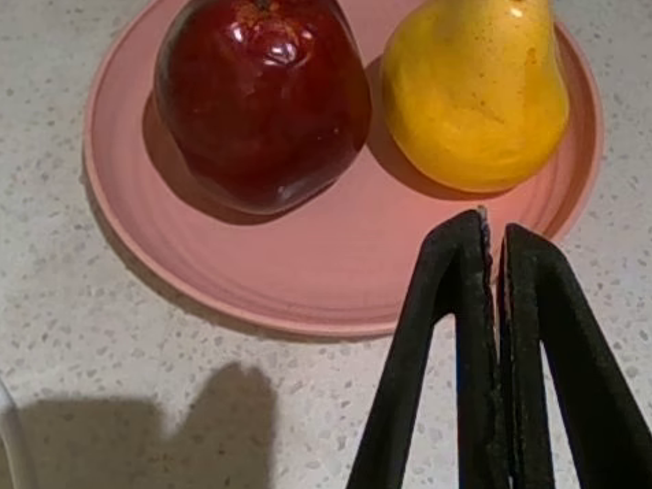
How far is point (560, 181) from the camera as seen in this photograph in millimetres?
346

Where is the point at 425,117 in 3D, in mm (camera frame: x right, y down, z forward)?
(35, -44, 315)

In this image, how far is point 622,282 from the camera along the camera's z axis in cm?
33.2

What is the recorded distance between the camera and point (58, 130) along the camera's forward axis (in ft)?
1.220

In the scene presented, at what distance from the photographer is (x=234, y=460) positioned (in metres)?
0.295

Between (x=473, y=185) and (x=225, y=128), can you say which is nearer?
(x=225, y=128)

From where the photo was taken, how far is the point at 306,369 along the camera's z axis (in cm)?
31.2

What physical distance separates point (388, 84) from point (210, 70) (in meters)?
0.072

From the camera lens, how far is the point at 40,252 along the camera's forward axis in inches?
13.37

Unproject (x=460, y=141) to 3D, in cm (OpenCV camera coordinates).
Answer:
(4.8, -3.6, 31.4)

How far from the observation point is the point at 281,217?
0.341 meters

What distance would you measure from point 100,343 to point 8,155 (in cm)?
9.5

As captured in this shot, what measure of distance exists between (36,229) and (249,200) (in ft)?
0.292

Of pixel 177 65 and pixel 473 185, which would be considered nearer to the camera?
pixel 177 65

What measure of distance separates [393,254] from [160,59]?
0.107 m

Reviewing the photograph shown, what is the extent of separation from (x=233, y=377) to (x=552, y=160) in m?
0.151

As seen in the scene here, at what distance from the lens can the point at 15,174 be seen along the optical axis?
360mm

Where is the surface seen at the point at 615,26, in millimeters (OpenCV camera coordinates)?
(134, -100, 408)

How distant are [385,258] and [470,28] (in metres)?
0.089

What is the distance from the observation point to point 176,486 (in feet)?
0.953
